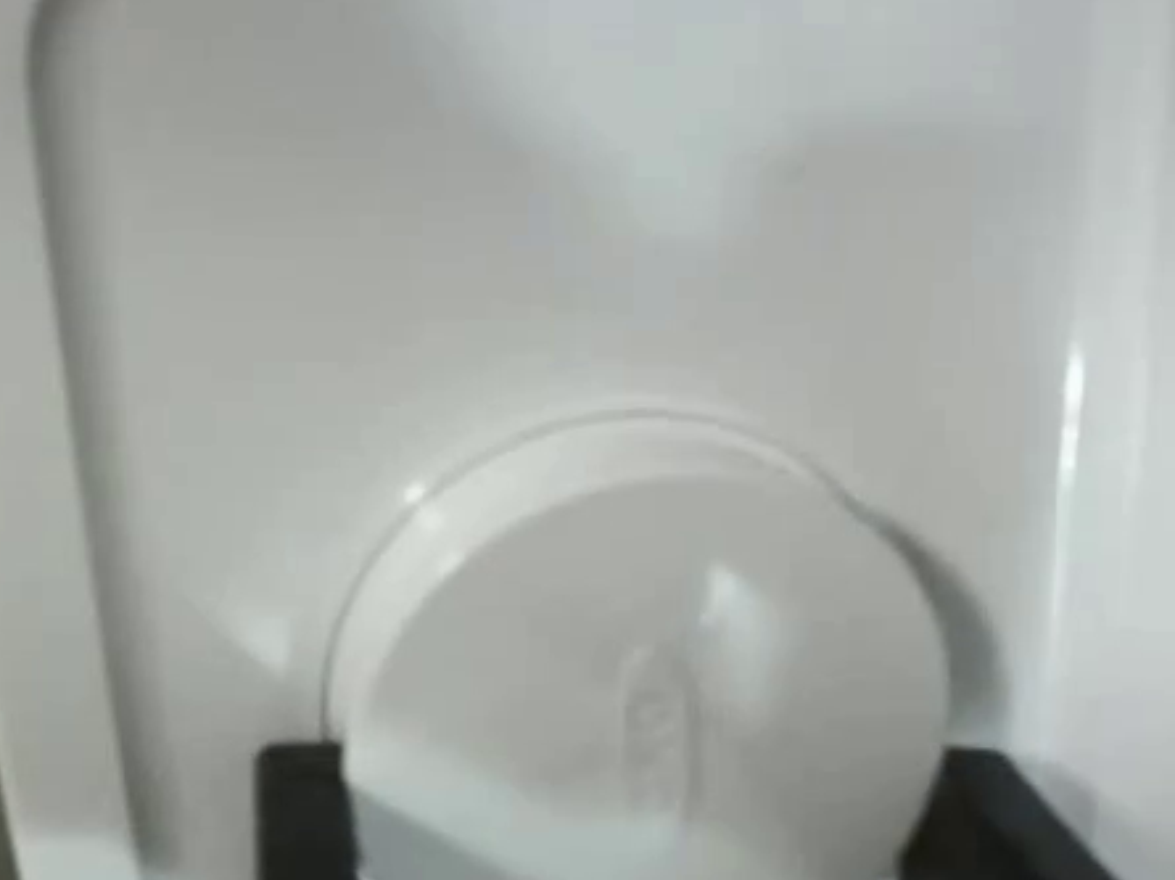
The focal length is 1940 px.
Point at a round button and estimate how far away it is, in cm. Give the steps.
Position in the image: (642, 672)
Opposite edges: (349, 771), (942, 641)
Span in the image = sqrt((942 - 349)^2 + (771 - 641)^2) = 607 px
Actual span: about 5.0 cm
Depth = focal length * actual span / span in the image = 1940 * 5.0 / 607 = 16.0 cm
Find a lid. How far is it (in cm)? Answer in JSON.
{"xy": [582, 85], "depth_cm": 14.8}
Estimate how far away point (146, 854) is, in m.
0.171
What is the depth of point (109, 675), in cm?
16.3
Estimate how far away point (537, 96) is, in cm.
14.8
